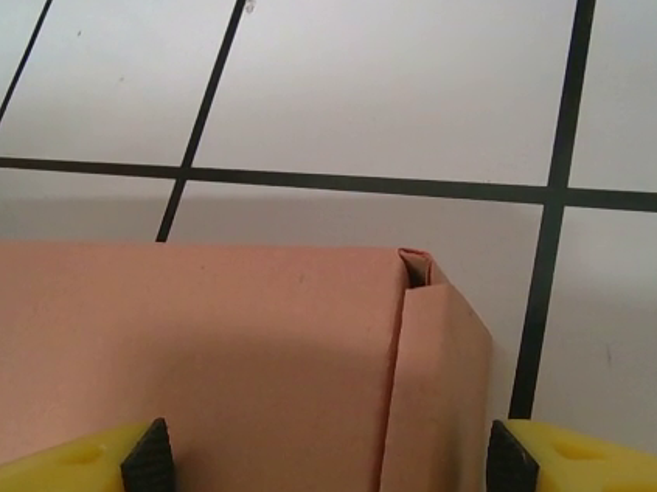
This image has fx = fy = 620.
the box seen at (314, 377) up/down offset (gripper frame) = up by 1.3 centimeters
